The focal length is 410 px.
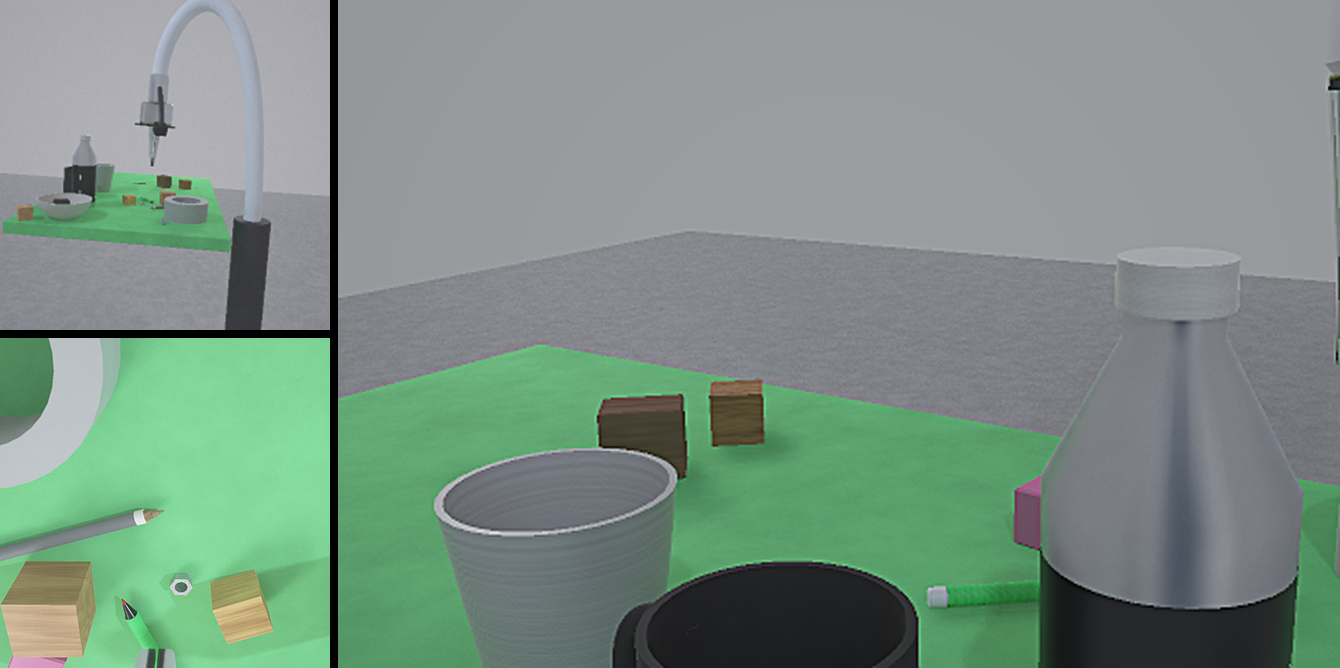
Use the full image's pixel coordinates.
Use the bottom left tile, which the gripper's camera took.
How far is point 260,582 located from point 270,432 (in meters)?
0.103

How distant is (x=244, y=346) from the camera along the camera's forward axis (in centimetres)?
20.0

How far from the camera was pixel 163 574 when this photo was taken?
0.878 feet

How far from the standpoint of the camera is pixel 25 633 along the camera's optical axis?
24.1 cm

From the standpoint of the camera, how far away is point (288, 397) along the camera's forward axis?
21.0 cm

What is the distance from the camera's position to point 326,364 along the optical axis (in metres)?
0.202

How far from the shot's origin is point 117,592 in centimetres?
27.6

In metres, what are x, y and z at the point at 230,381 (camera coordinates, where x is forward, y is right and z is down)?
(0.208, 0.033, -0.062)

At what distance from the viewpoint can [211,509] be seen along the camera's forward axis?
0.244 m

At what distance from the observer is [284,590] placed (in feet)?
0.884

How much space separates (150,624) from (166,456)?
126 millimetres

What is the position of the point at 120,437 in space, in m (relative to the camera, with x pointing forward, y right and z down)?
(0.226, -0.024, -0.035)

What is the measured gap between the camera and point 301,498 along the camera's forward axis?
237mm

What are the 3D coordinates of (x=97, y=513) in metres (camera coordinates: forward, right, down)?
(0.249, -0.039, 0.006)

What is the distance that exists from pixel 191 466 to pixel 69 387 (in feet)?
0.286

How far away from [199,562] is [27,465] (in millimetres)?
125

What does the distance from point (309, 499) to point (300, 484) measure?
12 millimetres
